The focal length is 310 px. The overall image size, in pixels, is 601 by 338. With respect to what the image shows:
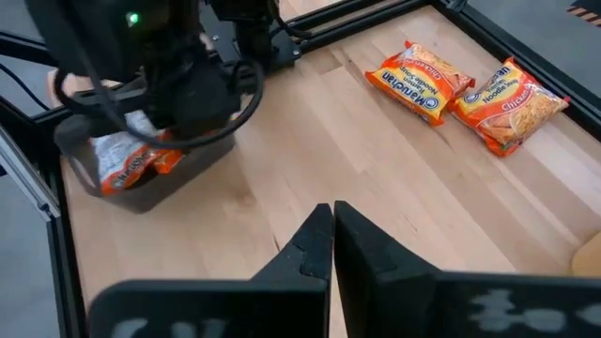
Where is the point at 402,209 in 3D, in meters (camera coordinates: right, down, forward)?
(0.136, 0.053, 0.403)

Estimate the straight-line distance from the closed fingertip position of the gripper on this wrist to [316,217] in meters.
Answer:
0.018

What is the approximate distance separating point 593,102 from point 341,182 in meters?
0.408

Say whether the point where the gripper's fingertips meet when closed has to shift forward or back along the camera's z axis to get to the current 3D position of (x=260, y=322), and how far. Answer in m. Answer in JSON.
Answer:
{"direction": "back", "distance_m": 0.074}

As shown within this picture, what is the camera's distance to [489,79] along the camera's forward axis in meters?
0.461

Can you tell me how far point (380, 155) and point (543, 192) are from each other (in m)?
0.221

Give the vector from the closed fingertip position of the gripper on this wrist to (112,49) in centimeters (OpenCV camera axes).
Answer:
(-13.3, -9.7, 8.8)

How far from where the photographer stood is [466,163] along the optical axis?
1.418 feet

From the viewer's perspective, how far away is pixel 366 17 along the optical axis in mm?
572

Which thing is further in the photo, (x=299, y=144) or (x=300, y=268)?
(x=299, y=144)

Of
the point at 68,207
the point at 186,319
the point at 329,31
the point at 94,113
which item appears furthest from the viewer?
the point at 329,31

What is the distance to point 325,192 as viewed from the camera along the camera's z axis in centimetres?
41.9

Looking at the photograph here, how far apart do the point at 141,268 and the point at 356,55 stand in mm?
472

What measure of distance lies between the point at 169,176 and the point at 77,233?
13.7 centimetres

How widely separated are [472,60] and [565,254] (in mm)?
337

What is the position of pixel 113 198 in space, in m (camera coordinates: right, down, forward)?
(-0.261, 0.040, 0.424)

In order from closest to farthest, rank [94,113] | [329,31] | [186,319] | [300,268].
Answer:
[186,319]
[300,268]
[94,113]
[329,31]

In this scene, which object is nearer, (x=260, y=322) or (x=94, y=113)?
(x=260, y=322)

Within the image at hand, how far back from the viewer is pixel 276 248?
384mm

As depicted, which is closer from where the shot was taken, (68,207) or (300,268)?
(300,268)

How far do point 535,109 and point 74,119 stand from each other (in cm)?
65.9

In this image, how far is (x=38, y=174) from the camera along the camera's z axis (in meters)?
0.395

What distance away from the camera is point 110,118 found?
0.878ft

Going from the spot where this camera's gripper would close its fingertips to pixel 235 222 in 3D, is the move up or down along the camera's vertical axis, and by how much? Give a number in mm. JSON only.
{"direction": "down", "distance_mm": 51}

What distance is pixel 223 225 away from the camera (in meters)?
0.400

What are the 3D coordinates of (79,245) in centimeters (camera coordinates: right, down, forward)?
(-28.8, 9.9, 39.4)

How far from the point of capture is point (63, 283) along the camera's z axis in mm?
367
